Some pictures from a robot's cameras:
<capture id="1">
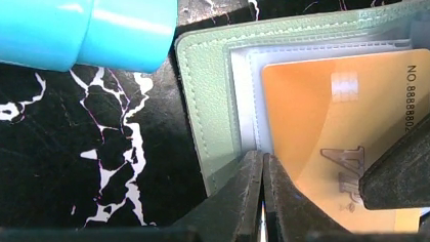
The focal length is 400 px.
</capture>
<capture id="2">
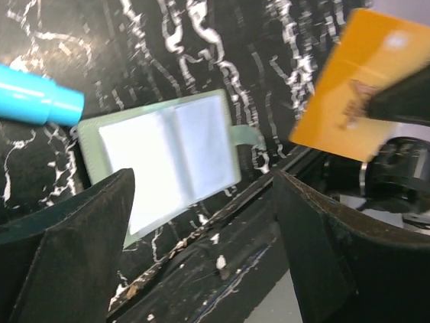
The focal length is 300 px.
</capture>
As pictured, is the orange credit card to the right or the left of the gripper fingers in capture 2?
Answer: Right
